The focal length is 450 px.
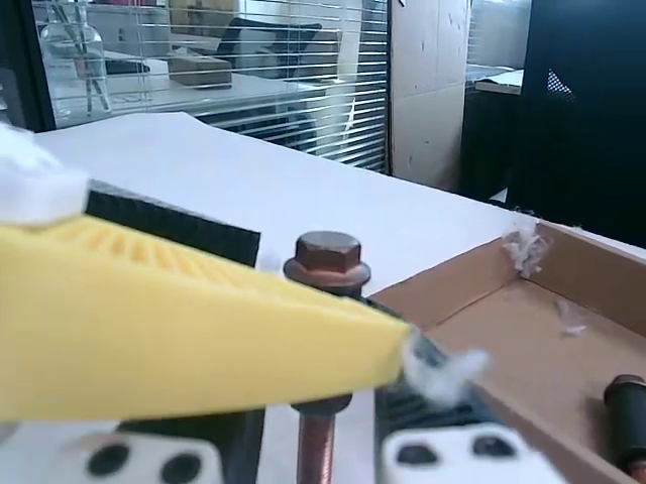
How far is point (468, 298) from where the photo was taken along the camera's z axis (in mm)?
255

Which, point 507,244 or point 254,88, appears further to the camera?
point 254,88

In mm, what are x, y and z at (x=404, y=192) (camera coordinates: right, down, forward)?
(70, -50, 449)

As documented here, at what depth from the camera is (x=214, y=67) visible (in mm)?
1024

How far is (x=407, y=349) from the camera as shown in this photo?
9.9 centimetres

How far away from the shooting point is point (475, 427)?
82mm

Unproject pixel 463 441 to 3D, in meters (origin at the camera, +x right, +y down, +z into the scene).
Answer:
(0.022, 0.034, 0.078)

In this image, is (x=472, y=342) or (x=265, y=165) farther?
(x=265, y=165)

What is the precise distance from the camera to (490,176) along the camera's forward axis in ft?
4.361

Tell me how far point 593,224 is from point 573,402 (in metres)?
0.384

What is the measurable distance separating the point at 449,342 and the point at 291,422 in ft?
0.297

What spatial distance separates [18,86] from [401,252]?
0.554m

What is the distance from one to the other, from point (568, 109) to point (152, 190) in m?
0.436

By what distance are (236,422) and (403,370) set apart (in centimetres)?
3.5

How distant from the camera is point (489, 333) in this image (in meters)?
0.240

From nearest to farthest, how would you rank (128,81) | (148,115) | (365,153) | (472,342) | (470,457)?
(470,457)
(472,342)
(148,115)
(128,81)
(365,153)

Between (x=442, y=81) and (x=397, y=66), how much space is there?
0.517 ft

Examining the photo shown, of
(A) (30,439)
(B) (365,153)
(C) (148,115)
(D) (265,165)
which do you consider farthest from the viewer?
(B) (365,153)

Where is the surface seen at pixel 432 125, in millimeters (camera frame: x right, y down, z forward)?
(244, -288, 1123)

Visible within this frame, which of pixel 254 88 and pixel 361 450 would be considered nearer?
pixel 361 450

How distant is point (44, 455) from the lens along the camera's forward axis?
17.1 centimetres

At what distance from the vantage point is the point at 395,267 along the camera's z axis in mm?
314

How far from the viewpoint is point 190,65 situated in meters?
1.003
